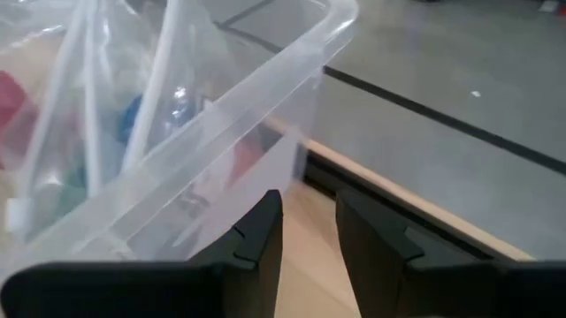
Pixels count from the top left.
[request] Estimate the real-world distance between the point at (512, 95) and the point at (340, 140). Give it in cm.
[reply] Approx. 96.6 cm.
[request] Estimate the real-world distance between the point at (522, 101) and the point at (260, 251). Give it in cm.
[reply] Approx. 187.9 cm.
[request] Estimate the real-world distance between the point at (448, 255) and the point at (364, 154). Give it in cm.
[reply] Approx. 125.2 cm.
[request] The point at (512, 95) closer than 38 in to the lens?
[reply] Nope.
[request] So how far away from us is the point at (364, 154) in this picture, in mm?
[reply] Approx. 1269 mm.
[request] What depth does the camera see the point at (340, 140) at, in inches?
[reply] Approx. 52.1 in.
